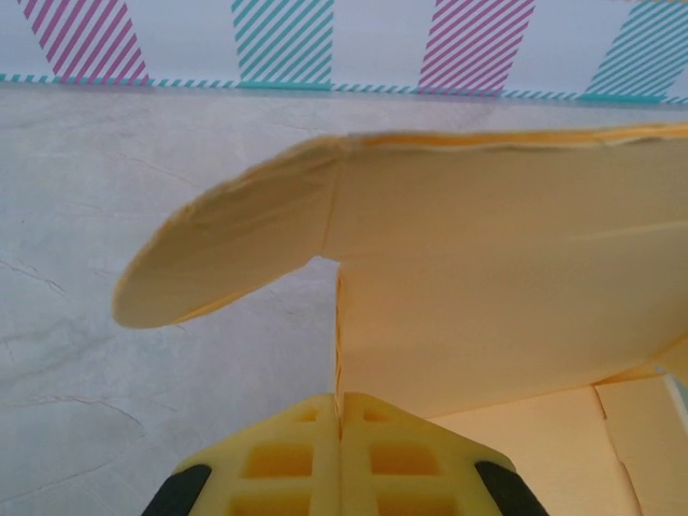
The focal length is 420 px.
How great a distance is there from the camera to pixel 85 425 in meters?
0.212

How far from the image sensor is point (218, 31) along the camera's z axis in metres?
0.369

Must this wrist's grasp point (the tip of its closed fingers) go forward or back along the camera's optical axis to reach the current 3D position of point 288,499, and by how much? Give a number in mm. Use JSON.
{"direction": "back", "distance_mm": 35}

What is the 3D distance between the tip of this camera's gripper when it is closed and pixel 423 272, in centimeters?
3.9

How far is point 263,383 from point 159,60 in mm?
322

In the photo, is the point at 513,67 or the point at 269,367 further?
the point at 513,67

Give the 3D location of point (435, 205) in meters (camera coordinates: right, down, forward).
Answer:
(0.019, -0.010, 0.082)

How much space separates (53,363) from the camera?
22.9cm

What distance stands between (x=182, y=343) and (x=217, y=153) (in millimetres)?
162

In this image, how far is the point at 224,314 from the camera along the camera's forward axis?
0.828 ft

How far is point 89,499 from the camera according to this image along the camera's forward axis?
193 millimetres

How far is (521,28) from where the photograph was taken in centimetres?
37.7

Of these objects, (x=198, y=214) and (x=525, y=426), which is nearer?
(x=198, y=214)

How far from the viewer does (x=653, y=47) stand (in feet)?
1.295

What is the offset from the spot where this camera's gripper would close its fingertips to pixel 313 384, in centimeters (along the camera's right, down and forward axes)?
(-1.4, 3.3, 13.8)

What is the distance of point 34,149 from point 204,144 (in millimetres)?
129

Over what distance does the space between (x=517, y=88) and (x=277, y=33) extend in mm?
241

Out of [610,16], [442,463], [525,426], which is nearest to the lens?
[442,463]

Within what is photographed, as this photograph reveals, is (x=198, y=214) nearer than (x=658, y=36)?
Yes

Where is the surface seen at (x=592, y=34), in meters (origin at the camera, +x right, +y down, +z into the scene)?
(0.234, -0.206, 0.383)

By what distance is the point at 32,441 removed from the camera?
0.676 ft

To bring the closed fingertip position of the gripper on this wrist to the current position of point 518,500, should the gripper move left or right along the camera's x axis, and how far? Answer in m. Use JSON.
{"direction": "right", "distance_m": 0.023}

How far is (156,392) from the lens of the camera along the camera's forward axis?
0.223 m

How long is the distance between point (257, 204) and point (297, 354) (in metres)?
0.184

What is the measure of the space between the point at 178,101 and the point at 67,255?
0.172m

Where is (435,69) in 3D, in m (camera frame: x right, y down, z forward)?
(0.094, -0.183, 0.405)

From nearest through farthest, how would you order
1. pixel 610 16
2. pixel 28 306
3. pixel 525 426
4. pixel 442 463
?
pixel 442 463 < pixel 525 426 < pixel 28 306 < pixel 610 16
